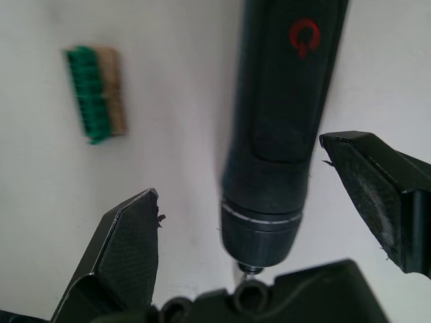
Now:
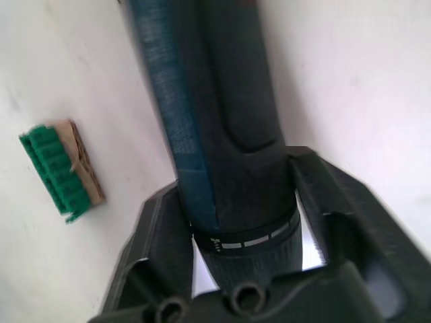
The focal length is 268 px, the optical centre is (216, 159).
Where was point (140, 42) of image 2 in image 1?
[240, 42]
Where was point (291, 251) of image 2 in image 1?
on the gripper
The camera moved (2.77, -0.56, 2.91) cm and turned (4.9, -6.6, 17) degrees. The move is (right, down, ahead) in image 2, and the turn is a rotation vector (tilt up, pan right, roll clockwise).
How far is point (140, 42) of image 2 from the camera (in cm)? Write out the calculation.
In image 1: (240, 42)
Lens distortion: small
Without the rotation = (240, 42) rotated by (-4.9, 6.6, -17) degrees = (238, 61)
Parallax in x = 238 − 140 = 98 px
Pixels from centre = 238 − 216 = 22 px
Depth = (focal length × move right − pixels from centre × move ahead) / parallax = (268 × 2.77 − 22 × 2.91) / 98 = (742.36 − 64.02) / 98 = 678.34 / 98 = 6.9 cm
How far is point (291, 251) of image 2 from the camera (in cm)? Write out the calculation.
In image 1: it moves with the camera, so can't triangulate
Depth by eye ≈ 9.0 cm
